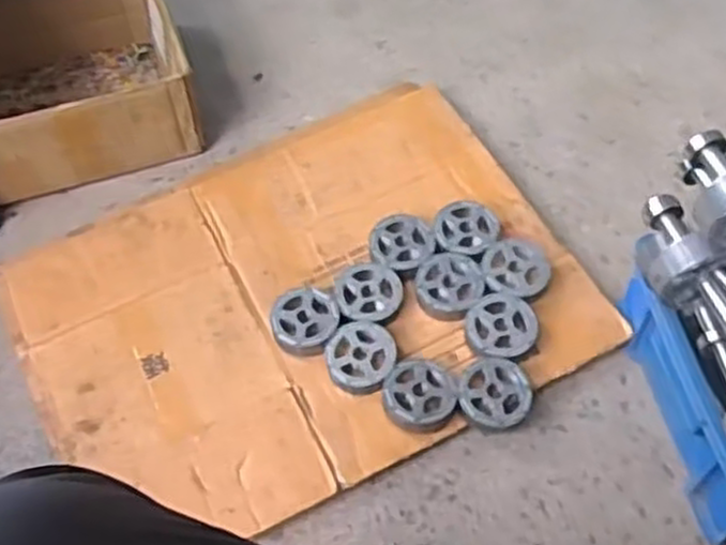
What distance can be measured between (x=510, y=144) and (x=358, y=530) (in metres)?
0.56

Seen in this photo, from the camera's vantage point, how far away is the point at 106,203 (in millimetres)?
1106

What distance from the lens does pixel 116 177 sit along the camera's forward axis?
3.740 ft

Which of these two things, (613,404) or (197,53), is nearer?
(613,404)

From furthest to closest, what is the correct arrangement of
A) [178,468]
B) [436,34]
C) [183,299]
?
[436,34]
[183,299]
[178,468]

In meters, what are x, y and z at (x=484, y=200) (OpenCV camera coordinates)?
(0.155, -0.092, 1.058)

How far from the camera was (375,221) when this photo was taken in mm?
1039

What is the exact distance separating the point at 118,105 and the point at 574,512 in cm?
70.1

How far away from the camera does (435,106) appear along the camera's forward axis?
3.750 ft

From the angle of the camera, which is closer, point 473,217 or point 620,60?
point 473,217

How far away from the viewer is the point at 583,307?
962mm

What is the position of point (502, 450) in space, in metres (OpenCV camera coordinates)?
(0.151, 0.192, 0.897)

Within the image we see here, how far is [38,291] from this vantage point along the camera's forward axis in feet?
3.32

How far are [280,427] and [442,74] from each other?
0.59 meters

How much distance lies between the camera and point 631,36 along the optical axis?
1.25 metres

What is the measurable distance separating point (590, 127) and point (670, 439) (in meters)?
0.45

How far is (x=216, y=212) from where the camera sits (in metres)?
1.06

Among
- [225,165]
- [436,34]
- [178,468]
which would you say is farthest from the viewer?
[436,34]

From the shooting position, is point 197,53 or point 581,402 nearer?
point 581,402

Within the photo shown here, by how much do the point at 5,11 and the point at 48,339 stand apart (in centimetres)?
52.0

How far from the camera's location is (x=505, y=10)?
1.28 meters

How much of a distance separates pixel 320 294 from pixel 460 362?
17.9 centimetres

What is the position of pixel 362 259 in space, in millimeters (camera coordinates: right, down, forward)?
(-1, -16, 1019)
